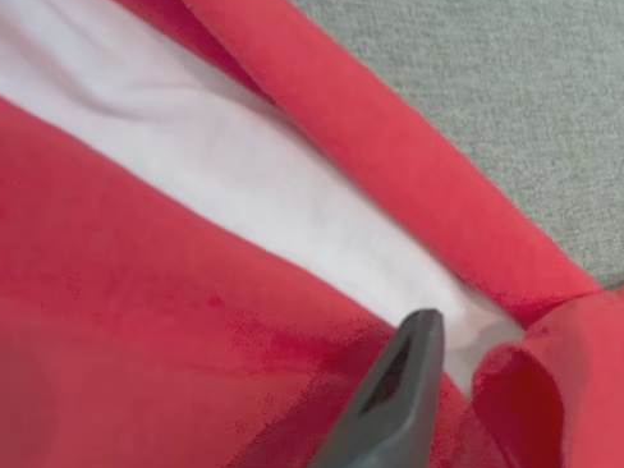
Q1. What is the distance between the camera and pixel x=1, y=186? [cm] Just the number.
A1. 9.8

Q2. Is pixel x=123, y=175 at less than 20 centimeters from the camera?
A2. Yes.

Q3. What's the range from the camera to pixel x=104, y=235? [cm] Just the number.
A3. 10.1

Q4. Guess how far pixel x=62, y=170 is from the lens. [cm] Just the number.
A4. 10.1

